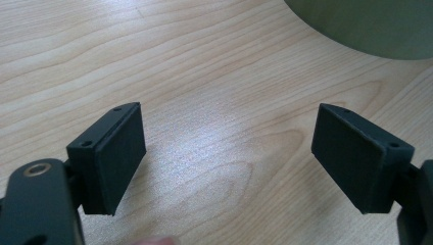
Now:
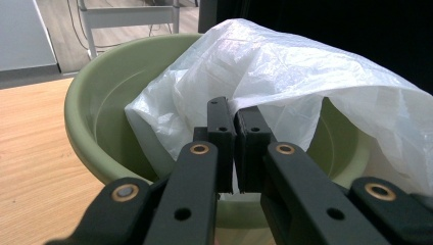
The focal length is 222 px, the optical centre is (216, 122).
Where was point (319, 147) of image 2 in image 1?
out of view
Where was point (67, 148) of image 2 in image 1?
out of view
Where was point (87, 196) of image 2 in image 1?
out of view
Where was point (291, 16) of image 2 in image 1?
out of view
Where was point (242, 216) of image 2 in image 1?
moved
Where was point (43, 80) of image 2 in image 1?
out of view
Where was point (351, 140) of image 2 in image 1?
out of view
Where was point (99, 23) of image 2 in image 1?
out of view
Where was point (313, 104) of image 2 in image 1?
out of view
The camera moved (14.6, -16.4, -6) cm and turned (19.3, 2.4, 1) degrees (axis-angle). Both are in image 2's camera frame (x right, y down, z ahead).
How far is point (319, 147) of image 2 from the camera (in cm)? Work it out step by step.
Same point in image 1: out of view, so can't triangulate
Depth ≈ 19.3 cm
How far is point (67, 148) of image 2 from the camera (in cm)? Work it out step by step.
Same point in image 1: out of view, so can't triangulate
Depth ≈ 35.1 cm
